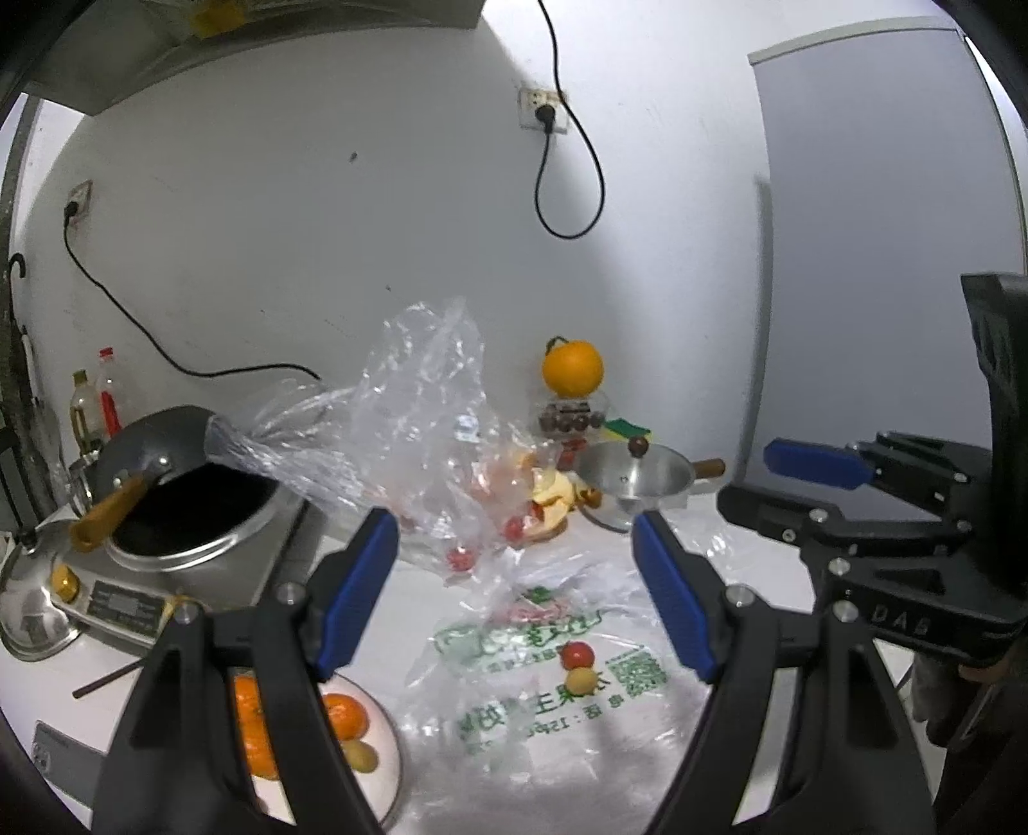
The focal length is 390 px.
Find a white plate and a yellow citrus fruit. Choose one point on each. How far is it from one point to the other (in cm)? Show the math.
White plate: at (380, 729), depth: about 20.4 cm
Yellow citrus fruit: at (572, 367), depth: about 59.1 cm
Offset in the image plane: about 35.3 cm
Depth offset = 59.1 - 20.4 = 38.7 cm
Total distance = sqrt(offset in the image plane^2 + depth offset^2) = sqrt(35.3^2 + 38.7^2) = 52.4 cm
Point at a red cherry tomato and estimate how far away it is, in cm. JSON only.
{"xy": [576, 653], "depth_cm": 28.2}
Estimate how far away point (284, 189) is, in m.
0.498
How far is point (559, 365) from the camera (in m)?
0.598
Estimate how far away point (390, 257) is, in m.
0.588
